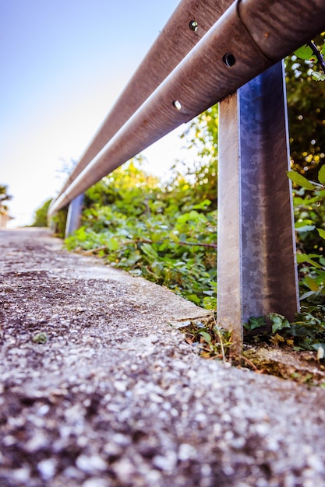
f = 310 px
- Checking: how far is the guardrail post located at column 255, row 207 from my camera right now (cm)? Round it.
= 50
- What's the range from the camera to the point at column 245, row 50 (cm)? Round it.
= 39
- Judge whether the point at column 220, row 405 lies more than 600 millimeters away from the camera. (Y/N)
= N
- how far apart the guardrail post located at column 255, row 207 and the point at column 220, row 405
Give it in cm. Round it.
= 31
